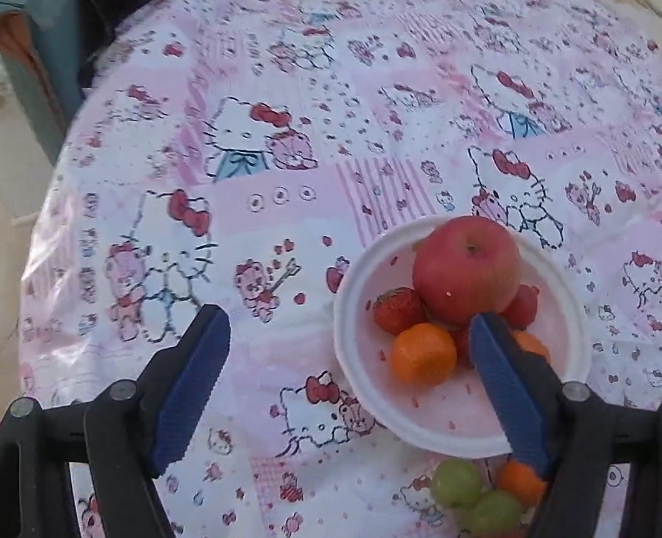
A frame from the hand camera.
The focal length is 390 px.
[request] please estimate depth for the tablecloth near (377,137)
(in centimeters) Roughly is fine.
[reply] 38 cm
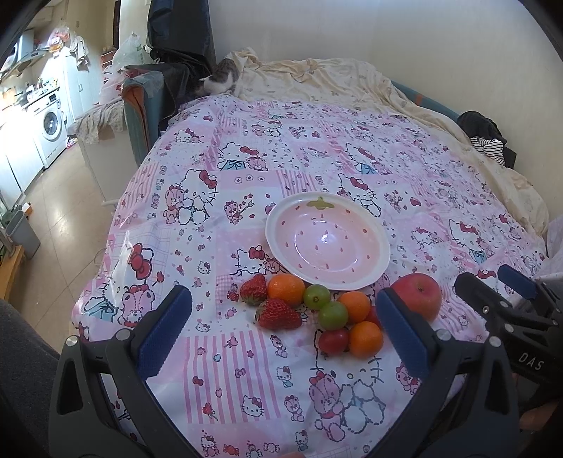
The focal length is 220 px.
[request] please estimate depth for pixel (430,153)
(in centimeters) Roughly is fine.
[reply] 68 cm
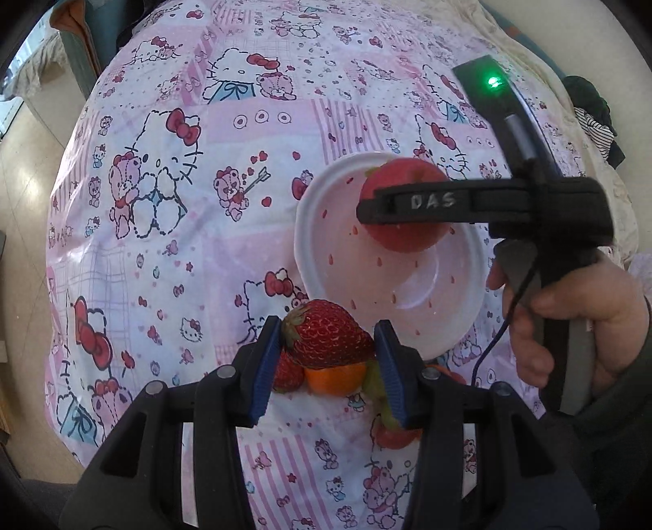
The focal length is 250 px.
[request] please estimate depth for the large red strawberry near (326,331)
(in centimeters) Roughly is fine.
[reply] 11 cm
